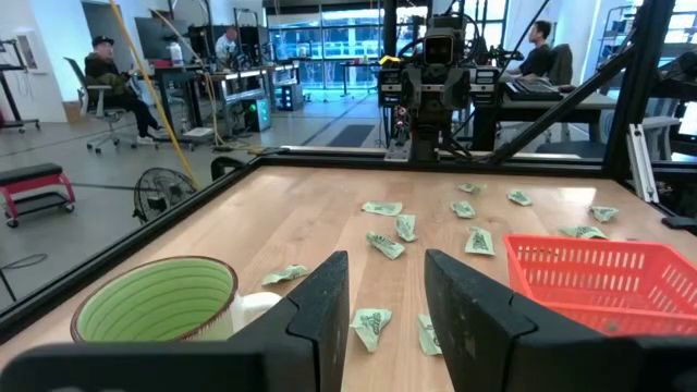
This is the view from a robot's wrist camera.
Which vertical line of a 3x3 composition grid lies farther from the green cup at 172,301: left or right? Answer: Right.
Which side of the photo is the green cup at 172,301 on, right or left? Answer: Left.
